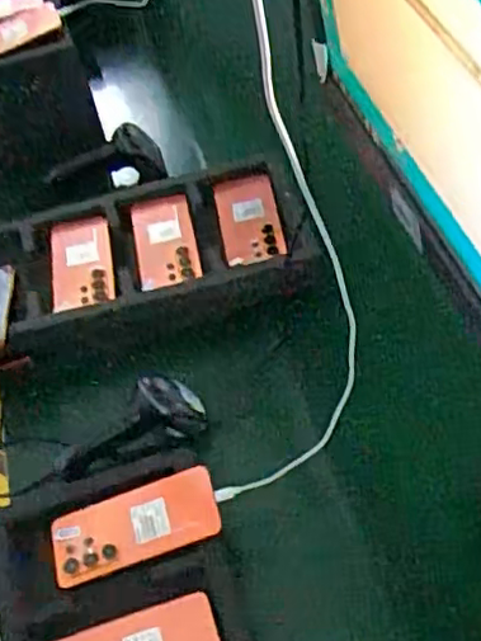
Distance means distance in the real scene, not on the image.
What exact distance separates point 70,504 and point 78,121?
692mm

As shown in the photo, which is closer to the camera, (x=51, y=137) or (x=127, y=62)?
(x=51, y=137)

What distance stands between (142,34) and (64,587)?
988 millimetres

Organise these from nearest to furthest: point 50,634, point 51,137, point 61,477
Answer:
point 50,634
point 61,477
point 51,137

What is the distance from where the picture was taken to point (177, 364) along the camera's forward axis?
0.94m

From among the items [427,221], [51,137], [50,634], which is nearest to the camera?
[427,221]

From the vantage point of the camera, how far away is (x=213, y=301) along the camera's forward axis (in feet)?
3.20

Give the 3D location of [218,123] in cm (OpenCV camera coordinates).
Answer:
(-3.8, -35.5, 143.7)

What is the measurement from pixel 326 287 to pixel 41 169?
0.54 metres

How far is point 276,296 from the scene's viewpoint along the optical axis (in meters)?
0.97

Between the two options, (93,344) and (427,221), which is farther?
(93,344)

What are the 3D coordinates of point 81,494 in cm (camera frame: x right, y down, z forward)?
(-16.8, 18.6, 78.7)

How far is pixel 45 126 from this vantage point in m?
1.24

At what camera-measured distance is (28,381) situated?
93.2 centimetres

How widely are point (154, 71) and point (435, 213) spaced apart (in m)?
1.11

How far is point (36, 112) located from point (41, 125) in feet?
0.07

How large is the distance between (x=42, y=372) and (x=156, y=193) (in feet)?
1.11

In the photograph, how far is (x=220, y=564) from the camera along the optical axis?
2.368 feet

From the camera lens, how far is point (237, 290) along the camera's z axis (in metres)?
0.97

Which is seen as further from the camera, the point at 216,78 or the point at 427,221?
the point at 216,78

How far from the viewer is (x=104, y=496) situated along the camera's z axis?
0.77 metres

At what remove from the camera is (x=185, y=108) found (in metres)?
1.45

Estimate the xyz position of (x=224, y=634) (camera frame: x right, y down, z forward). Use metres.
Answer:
(-0.016, 0.296, 0.678)
